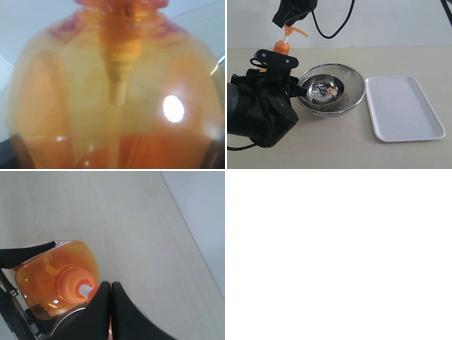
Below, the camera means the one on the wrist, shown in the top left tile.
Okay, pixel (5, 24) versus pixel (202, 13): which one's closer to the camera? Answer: Pixel (202, 13).
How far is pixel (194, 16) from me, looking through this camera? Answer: 0.414 metres.
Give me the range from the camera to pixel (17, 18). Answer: 0.488 metres.
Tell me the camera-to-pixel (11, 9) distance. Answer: 0.475 metres.
